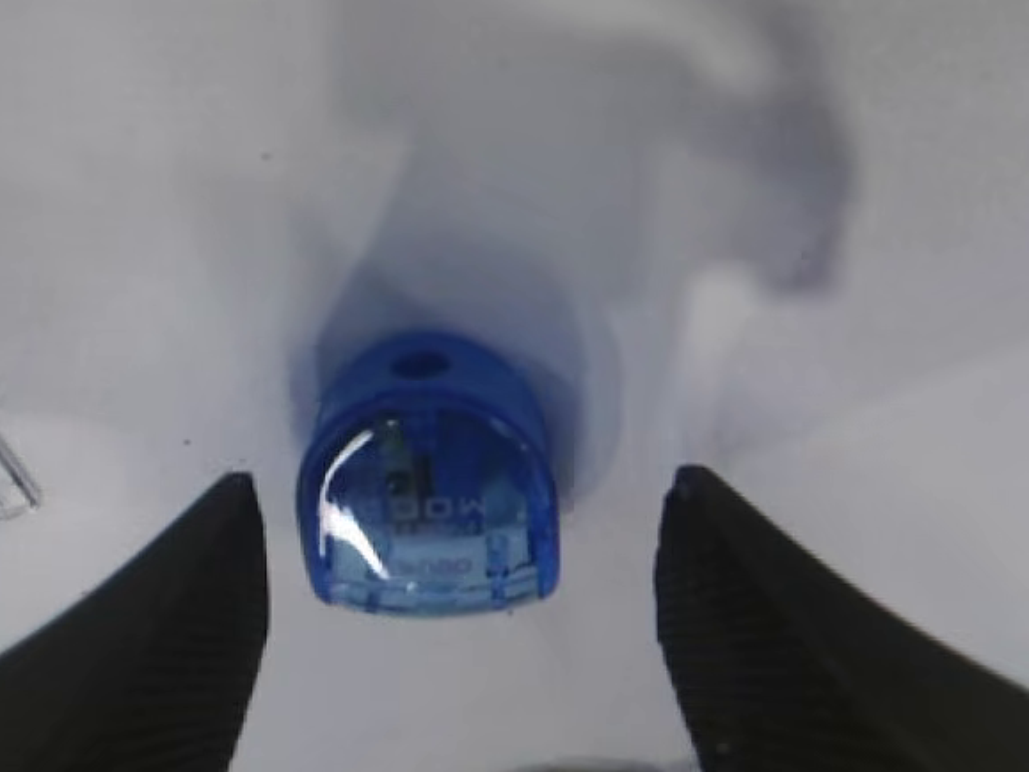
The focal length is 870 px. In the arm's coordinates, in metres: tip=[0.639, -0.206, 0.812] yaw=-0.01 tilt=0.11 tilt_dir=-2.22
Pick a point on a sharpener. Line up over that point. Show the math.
Sharpener: pixel (429, 498)
Going straight down, the gripper lands at: (455, 494)
Offset right in the picture ≈ -0.004 m
Offset up in the picture ≈ 0.002 m
Picture right, in the arm's axes = (cos(yaw), sin(yaw)) = (cos(-0.01), sin(-0.01)) = (1.000, -0.010)
Picture up, in the arm's axes = (-sin(yaw), cos(yaw)) = (0.010, 1.000)
Move = offset right × picture right + offset up × picture up = -0.004 × (1.000, -0.010) + 0.002 × (0.010, 1.000) = (-0.004, 0.002) m
New position = tip + move = (0.639, -0.206) + (-0.004, 0.002) = (0.635, -0.204) m
Length of the move = √((-0.004)² + 0.002²) = 0.004 m
Lined up to begin with (within 0.02 m)? 0.004 < 0.02, so yes
